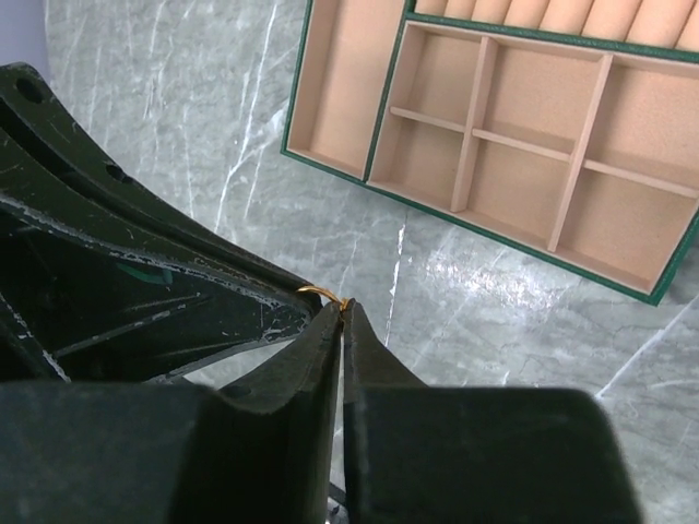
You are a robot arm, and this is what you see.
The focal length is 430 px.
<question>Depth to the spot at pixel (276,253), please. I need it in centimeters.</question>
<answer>About 32.4 centimetres.</answer>
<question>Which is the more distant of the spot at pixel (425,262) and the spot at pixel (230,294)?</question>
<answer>The spot at pixel (425,262).</answer>
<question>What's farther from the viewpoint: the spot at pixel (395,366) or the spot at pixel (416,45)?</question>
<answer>The spot at pixel (416,45).</answer>
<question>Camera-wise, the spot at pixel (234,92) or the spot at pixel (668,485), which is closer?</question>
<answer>The spot at pixel (668,485).</answer>
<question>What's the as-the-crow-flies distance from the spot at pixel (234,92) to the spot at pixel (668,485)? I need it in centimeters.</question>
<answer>About 35.2 centimetres.</answer>
